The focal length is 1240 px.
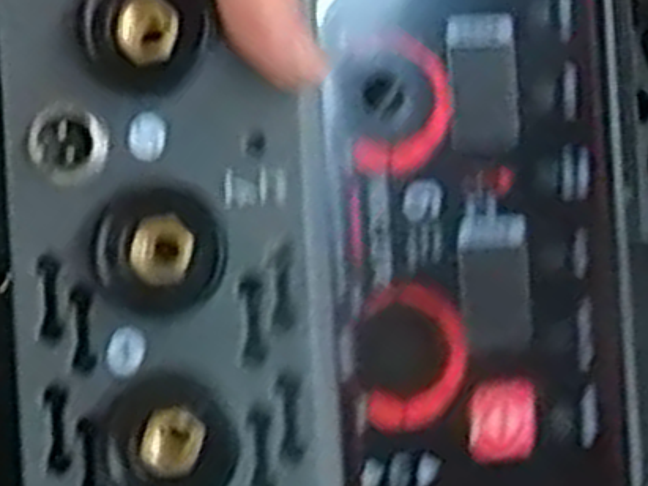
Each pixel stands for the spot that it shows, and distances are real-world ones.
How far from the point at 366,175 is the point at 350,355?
0.138 feet

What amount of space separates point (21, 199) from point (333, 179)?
0.072 metres

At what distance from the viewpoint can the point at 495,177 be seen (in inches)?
11.83

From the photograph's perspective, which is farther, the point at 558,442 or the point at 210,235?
the point at 558,442

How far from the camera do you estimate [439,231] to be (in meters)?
0.299

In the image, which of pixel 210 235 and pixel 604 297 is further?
pixel 604 297

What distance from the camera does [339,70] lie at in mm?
292

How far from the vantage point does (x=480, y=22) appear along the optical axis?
29.9 cm

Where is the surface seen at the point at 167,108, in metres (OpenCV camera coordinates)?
(-0.036, -0.031, 0.282)

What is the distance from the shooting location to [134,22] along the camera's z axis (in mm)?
275

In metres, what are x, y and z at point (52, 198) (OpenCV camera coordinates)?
(-0.062, -0.010, 0.279)

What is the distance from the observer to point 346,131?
290 mm

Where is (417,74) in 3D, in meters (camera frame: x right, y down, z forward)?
(0.022, -0.040, 0.296)

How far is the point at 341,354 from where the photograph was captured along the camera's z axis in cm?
29.0

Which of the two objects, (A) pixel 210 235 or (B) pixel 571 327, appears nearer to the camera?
(A) pixel 210 235

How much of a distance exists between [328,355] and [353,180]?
41mm

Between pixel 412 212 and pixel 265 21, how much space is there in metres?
0.060

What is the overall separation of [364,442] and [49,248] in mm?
86

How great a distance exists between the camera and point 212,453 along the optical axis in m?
0.277

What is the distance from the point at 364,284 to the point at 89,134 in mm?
73

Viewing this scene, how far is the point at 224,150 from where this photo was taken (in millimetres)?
284
